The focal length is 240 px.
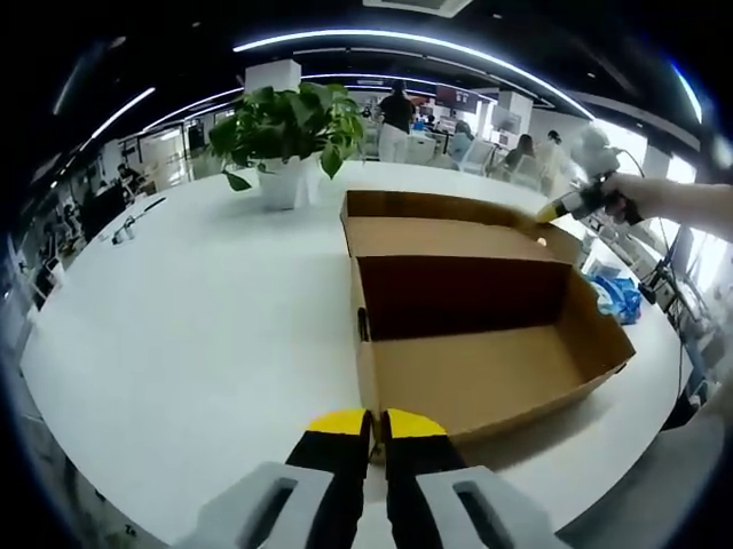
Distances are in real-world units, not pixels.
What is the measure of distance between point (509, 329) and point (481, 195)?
629 millimetres

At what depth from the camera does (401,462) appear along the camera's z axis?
65 mm

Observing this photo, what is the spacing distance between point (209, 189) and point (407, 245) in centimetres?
84.9

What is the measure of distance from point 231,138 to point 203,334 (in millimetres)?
331

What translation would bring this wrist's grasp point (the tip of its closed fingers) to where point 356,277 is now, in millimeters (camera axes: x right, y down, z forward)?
(-14, -67, 60)

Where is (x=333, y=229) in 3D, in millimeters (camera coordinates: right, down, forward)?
(-83, -130, 432)

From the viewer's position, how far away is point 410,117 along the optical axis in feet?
6.967

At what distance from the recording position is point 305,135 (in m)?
0.359

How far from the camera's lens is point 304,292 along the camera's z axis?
0.303 m

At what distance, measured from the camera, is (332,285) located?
31.7cm

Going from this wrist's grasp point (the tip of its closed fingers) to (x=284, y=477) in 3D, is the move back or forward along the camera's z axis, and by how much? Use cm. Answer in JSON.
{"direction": "back", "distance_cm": 7.3}

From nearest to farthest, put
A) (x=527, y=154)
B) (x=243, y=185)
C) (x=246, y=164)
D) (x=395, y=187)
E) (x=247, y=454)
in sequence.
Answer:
1. (x=247, y=454)
2. (x=246, y=164)
3. (x=243, y=185)
4. (x=395, y=187)
5. (x=527, y=154)

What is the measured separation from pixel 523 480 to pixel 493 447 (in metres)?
0.051

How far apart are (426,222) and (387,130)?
2578 millimetres

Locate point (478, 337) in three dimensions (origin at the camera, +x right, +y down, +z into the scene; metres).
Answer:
(0.113, 0.044, 0.255)

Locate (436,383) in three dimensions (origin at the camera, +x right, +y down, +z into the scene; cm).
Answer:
(5.5, 7.9, 21.2)

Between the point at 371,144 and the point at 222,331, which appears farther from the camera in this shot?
the point at 371,144

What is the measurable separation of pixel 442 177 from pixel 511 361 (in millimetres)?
804

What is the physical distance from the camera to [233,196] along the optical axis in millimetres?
582

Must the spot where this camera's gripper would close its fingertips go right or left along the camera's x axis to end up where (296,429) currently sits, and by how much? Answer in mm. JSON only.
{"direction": "left", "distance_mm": 68}

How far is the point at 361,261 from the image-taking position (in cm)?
20.5

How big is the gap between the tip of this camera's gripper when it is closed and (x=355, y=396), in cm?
9.4

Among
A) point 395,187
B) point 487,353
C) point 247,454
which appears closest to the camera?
point 247,454

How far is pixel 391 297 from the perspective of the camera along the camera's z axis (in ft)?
0.756

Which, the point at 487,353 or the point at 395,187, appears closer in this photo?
the point at 487,353

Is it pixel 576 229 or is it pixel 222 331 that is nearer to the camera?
pixel 222 331

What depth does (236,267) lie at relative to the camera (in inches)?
13.10
